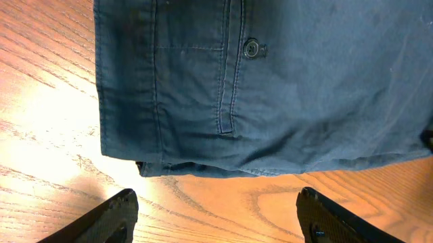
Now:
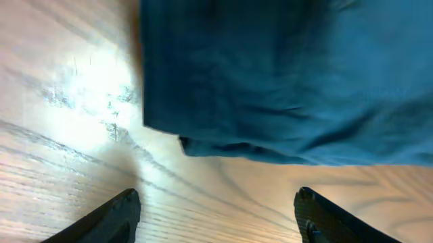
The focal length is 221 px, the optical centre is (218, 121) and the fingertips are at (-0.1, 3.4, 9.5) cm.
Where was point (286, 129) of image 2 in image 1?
[223, 148]
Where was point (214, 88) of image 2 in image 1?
[158, 121]
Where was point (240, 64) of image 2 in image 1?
[179, 102]
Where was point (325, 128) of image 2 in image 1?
[257, 145]
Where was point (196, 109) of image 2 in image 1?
[144, 138]
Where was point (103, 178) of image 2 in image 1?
[69, 203]
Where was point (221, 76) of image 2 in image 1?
[164, 111]
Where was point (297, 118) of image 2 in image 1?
[231, 139]
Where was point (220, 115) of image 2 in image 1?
[165, 142]
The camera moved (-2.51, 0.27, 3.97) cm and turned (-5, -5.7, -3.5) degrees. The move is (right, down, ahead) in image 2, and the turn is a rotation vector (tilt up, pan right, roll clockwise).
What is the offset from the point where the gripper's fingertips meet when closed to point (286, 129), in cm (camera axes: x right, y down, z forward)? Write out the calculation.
Same point in image 1: (223, 148)
Lens distortion: small
With the camera's turn undone = (223, 148) rotated by (5, 5.7, 3.5) degrees = (244, 130)
Parallax in x = 244 - 286 = -42 px
Pixels from centre = 244 - 218 = 26 px
Depth = (focal length * move right - pixels from centre * move ahead) / parallax = (221 * (-2.51) - 26 * 3.97) / (-42) = (-554.71 - 103.22) / (-42) = -657.93 / (-42) = 15.7 cm
Right of the camera = (x - centre x) * depth / focal length = (286 - 218) * 15.7 / 221 = 4.8 cm
Down from the camera = (y - centre y) * depth / focal length = (129 - 121) * 15.7 / 221 = 0.6 cm
Offset = (right, down, depth) - fingertips = (4.8, 0.6, 15.7) - (-0.1, 3.4, 9.5) = (4.9, -2.8, 6.2) cm
Between the fingers? no
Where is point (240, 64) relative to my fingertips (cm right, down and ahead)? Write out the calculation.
Same point in image 1: (179, 102)
Lens distortion: small
With the camera's turn undone = (179, 102) rotated by (5, 5.7, 3.5) degrees = (203, 81)
Parallax in x = 203 - 240 = -37 px
Pixels from centre = 203 - 218 = -15 px
Depth = (focal length * move right - pixels from centre * move ahead) / parallax = (221 * (-2.51) - (-15) * 3.97) / (-37) = (-554.71 - (-59.55)) / (-37) = -495.16 / (-37) = 13.4 cm
Right of the camera = (x - centre x) * depth / focal length = (240 - 218) * 13.4 / 221 = 1.3 cm
Down from the camera = (y - centre y) * depth / focal length = (64 - 121) * 13.4 / 221 = -3.5 cm
Offset = (right, down, depth) - fingertips = (1.3, -3.5, 13.4) - (-0.1, 3.4, 9.5) = (1.4, -6.9, 3.9) cm
Between the fingers? no
